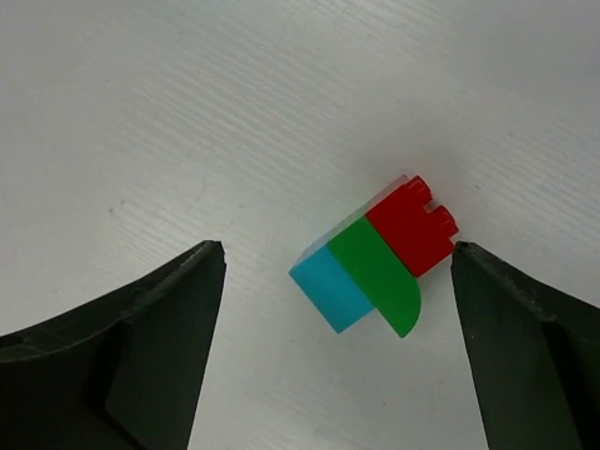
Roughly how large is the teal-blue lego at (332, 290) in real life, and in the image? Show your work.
Real size ~ 3.1 cm
Edges: (306, 258), (356, 320)
Apparent size = sqrt((356 - 306)**2 + (320 - 258)**2) = 80 px
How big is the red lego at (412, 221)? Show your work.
Real size ~ 3.2 cm
Edges: (391, 194), (443, 260)
Apparent size = sqrt((443 - 391)**2 + (260 - 194)**2) = 84 px
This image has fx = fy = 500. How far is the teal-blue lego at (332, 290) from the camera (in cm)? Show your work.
Distance from the camera = focal length * real size / apparent size = 500 * 3.1 / 80 = 19.4 cm
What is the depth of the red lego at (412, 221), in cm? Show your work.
Distance from the camera = focal length * real size / apparent size = 500 * 3.2 / 84 = 19.0 cm
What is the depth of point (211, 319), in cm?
13.7
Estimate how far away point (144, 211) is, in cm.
23.0
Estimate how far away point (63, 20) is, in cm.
22.2
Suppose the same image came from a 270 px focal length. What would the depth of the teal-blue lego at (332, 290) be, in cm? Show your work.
Distance from the camera = focal length * real size / apparent size = 270 * 3.1 / 80 = 10.5 cm
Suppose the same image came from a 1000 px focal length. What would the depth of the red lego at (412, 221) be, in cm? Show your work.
Distance from the camera = focal length * real size / apparent size = 1000 * 3.2 / 84 = 38.1 cm
